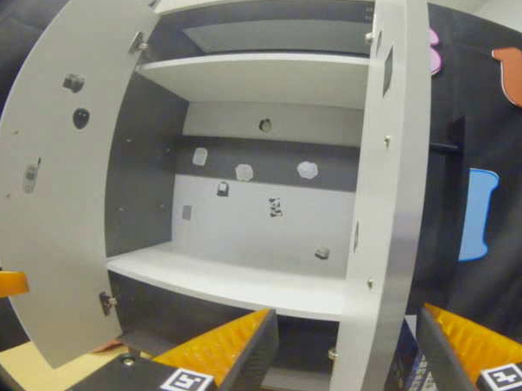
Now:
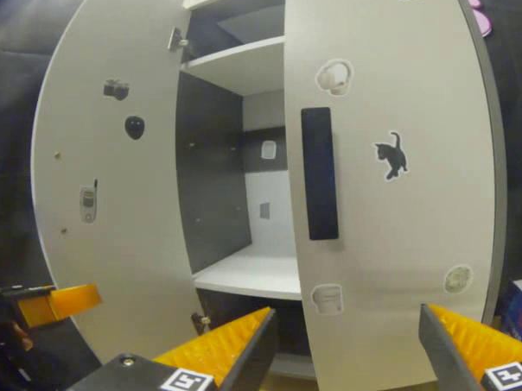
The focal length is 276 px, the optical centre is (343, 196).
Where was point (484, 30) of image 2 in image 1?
[434, 68]
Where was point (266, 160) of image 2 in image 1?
[196, 166]
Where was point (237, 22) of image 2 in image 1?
[199, 32]
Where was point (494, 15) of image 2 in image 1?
[449, 54]
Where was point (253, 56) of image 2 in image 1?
[195, 69]
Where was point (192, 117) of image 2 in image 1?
[134, 116]
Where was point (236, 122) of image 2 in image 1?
[177, 125]
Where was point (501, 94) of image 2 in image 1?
[434, 134]
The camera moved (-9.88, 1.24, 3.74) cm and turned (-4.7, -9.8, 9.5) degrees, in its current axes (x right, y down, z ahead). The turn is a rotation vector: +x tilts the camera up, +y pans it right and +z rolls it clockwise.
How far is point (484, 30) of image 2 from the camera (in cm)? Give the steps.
In image 1: (434, 68)
Lens distortion: too large to triangulate
Estimated depth ≈ 57.9 cm
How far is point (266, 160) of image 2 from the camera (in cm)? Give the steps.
In image 1: (196, 166)
Lens distortion: too large to triangulate
Estimated depth ≈ 70.5 cm
